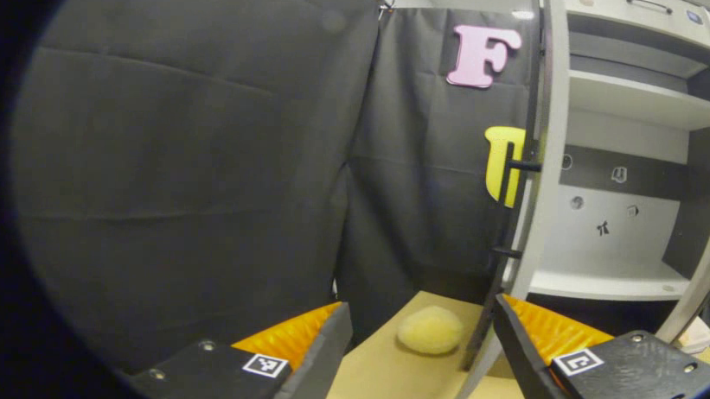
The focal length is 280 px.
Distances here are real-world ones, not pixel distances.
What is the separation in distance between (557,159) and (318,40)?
37.46 inches

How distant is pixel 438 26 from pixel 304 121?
737 millimetres

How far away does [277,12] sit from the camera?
68.1 centimetres

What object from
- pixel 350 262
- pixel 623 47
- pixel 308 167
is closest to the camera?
pixel 623 47

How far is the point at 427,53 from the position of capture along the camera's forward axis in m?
0.950

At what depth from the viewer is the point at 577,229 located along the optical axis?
22.73 inches

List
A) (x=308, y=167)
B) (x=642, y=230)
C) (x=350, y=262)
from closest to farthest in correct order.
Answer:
(x=642, y=230) < (x=308, y=167) < (x=350, y=262)

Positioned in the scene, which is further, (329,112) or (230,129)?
(329,112)

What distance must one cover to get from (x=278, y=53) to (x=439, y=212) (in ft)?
2.763

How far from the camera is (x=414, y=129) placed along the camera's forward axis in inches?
39.49

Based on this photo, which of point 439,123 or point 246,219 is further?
point 439,123

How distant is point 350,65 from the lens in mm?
980

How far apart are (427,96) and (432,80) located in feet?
0.258

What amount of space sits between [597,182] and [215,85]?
108.5cm

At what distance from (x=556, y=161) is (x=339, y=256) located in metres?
1.026

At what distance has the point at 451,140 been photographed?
0.936 meters

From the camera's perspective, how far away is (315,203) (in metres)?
0.978

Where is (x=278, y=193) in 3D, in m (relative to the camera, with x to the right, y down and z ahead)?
(-0.249, -0.018, 0.868)

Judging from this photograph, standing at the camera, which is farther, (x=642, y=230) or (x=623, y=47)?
(x=642, y=230)

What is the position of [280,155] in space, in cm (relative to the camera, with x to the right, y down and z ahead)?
(-24.0, -15.1, 84.7)

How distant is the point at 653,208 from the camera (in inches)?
16.96

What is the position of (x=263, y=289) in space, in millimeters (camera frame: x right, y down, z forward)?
(-326, 352, 873)

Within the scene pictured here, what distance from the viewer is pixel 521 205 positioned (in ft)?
1.367
